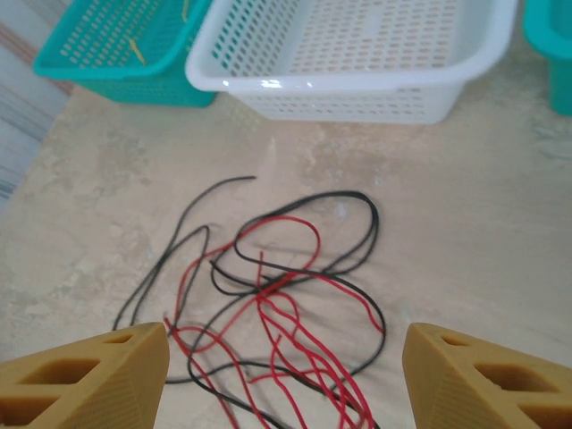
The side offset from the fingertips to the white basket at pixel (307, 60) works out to 22 mm right.
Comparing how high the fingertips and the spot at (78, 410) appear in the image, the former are higher.
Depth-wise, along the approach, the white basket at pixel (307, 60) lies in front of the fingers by 383 mm.
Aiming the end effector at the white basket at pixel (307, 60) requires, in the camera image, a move up.
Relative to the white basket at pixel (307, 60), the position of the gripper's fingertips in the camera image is lower.
